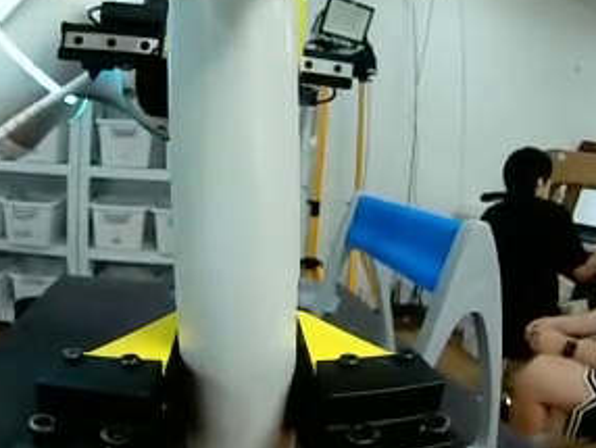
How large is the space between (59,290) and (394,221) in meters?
0.73

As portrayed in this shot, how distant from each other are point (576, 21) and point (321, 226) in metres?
3.03

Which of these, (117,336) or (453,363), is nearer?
(117,336)

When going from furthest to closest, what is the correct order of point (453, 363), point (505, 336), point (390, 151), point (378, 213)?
point (390, 151) → point (453, 363) → point (505, 336) → point (378, 213)

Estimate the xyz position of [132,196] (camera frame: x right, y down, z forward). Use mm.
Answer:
(-917, -137, 2323)

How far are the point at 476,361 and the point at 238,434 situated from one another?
2.54m

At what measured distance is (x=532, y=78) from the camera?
3084mm

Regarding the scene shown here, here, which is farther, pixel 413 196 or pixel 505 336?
pixel 413 196

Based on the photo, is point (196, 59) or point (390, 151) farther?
point (390, 151)

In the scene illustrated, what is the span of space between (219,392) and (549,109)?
385.5 cm

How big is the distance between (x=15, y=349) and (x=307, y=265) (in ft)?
5.50

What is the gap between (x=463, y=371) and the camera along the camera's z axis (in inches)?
85.81

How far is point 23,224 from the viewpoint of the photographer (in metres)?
1.88

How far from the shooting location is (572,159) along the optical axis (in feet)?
9.97

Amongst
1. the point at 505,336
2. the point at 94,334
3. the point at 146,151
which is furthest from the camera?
the point at 146,151

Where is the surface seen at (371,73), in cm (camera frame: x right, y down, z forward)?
(41.0, -78.8, 223.7)

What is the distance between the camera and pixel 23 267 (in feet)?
6.87

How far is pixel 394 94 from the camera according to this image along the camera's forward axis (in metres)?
2.81

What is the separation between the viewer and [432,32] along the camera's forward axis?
281.8 centimetres

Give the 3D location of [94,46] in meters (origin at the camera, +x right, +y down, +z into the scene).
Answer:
(-0.087, -0.075, 0.163)

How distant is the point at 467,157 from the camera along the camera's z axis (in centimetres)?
302.4

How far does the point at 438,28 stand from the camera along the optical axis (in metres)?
2.83

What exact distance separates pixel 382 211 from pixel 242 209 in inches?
18.26
